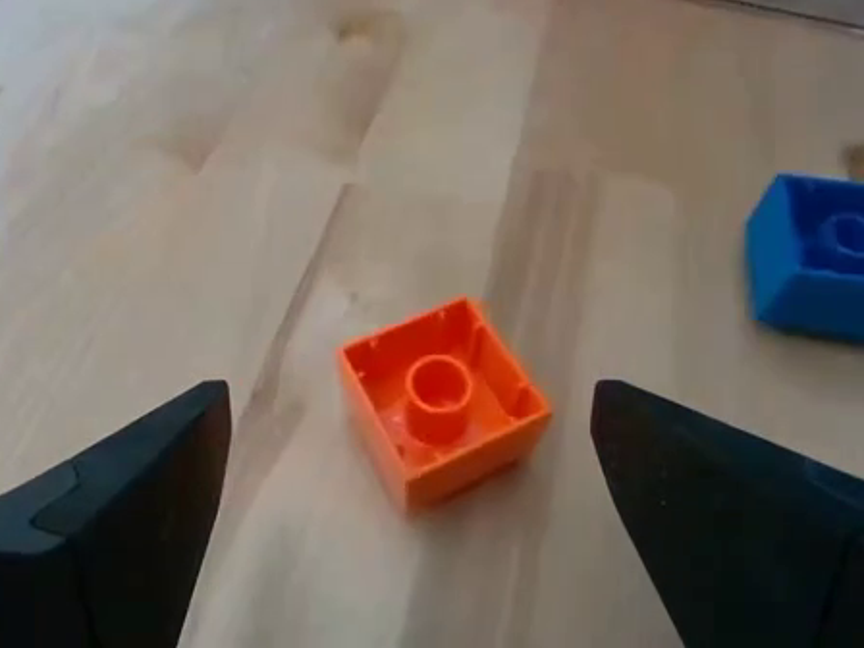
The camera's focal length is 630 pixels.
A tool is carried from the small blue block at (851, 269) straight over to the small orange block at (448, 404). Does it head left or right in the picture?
left
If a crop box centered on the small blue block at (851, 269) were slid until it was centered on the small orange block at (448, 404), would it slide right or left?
left
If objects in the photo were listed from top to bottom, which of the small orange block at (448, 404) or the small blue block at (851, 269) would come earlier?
the small blue block
